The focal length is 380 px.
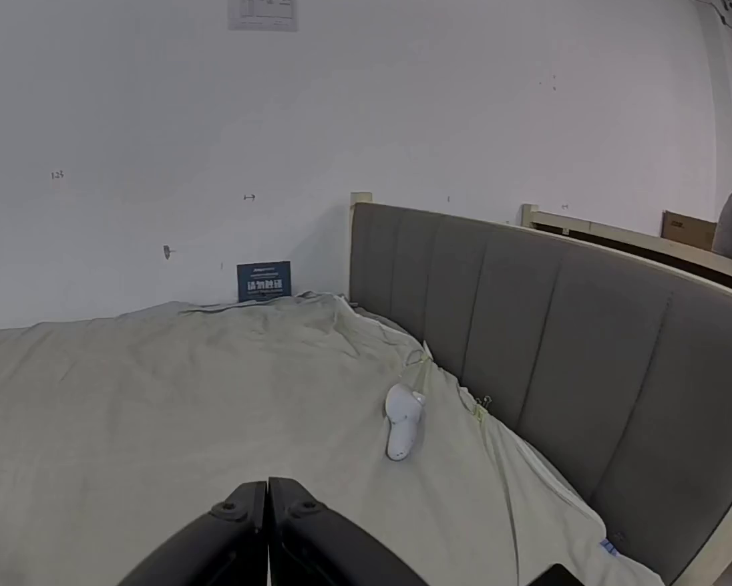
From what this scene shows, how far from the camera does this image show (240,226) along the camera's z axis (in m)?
1.152

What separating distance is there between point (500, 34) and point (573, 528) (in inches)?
67.25

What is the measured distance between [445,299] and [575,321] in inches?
11.95

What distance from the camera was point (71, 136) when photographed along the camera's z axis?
2.784ft

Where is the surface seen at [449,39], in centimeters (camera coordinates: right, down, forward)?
(37.2, -96.5, 126.5)

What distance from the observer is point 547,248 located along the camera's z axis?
501mm

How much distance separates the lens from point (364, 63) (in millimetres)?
1168

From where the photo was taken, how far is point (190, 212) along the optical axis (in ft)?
3.518

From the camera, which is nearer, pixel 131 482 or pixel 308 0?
pixel 131 482

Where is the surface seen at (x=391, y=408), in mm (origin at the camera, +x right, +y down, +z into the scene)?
(42, 174, 563)

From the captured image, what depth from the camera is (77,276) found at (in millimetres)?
957

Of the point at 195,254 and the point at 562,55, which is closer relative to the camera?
the point at 195,254

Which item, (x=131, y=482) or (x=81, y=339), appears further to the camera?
(x=81, y=339)

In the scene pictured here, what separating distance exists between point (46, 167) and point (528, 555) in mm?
1437

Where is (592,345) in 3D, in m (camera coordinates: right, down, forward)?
(0.282, 0.057, 0.420)

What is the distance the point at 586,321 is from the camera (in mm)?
431

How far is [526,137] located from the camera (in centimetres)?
152.1

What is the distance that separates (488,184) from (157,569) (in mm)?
1626

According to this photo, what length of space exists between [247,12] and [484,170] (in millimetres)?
1045

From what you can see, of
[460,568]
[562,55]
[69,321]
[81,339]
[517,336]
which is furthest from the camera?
[562,55]

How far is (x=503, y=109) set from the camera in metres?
1.440

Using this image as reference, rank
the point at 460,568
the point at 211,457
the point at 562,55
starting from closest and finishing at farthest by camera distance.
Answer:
the point at 460,568 → the point at 211,457 → the point at 562,55

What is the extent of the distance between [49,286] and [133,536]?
101.6cm
